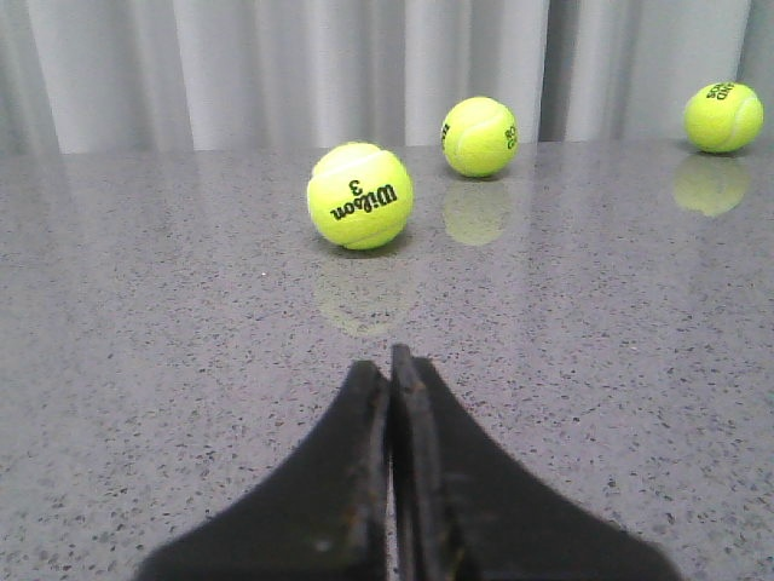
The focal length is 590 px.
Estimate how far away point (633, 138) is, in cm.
67.5
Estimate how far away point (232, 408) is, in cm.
24.8
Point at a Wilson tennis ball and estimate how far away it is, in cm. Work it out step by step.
Position in the image: (359, 196)
Opposite edges: (306, 196), (413, 196)
Size in the image = 413 - 306 = 107 px
True size ≈ 6.7 cm
Distance from the camera = focal length * true size / size in the image = 590 * 6.7 / 107 = 36.9 cm
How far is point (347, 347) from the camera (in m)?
0.288
